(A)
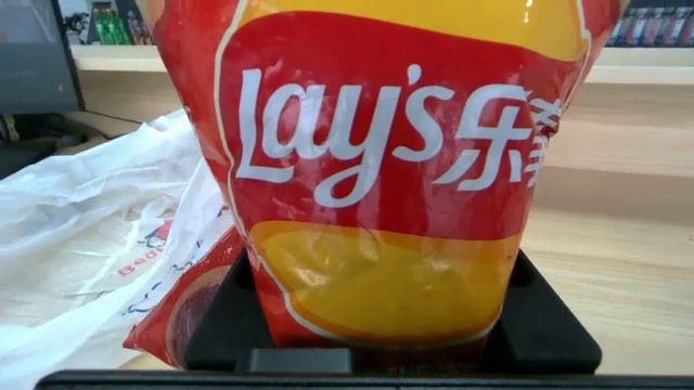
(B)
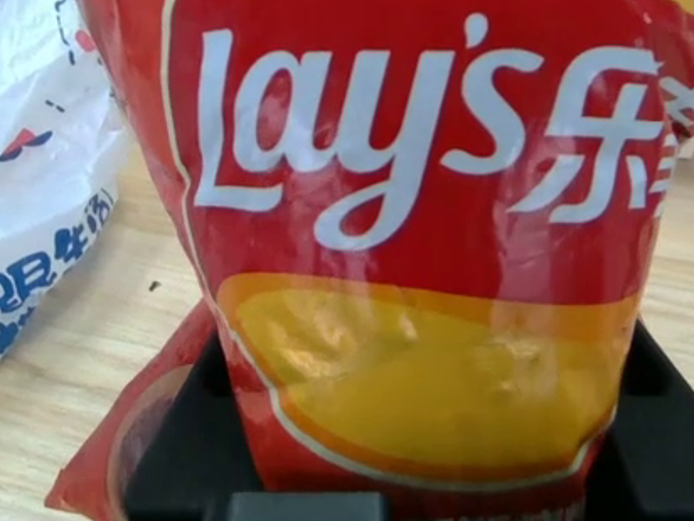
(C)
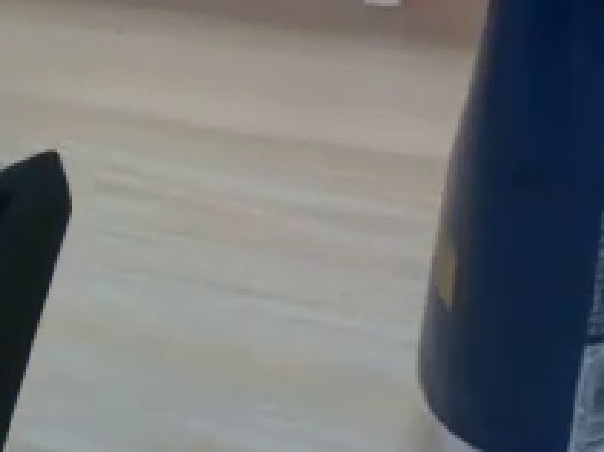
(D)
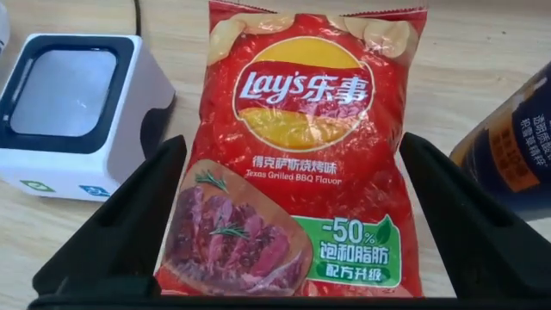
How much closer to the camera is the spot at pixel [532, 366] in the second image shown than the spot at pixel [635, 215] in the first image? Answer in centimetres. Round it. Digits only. 39
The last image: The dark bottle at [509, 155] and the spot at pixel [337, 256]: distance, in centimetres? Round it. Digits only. 10
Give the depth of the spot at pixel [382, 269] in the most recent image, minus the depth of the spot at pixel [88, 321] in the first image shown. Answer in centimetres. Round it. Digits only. -10
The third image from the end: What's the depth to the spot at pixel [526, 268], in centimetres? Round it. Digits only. 6
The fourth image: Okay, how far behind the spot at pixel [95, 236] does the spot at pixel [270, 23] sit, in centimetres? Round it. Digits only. 12
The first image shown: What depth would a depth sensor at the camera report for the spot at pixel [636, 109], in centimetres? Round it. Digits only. 46
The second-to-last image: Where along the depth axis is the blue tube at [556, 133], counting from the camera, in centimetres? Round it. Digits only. 14
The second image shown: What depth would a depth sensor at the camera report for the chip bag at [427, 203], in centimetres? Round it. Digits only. 5
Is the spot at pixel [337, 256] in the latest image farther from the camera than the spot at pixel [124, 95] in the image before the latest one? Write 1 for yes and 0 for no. 0
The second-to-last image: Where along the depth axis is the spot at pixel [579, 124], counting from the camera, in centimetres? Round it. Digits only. 14
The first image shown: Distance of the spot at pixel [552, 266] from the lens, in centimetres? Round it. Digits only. 37
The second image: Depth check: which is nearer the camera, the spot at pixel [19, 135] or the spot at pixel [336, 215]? spot at pixel [336, 215]
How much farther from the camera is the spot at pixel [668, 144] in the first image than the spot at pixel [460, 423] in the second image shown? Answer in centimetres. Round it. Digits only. 41
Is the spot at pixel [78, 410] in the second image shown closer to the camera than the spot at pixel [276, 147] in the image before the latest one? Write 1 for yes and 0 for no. 1
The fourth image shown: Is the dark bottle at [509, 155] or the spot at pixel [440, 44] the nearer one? dark bottle at [509, 155]
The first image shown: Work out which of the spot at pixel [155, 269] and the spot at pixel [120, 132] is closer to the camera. spot at pixel [155, 269]
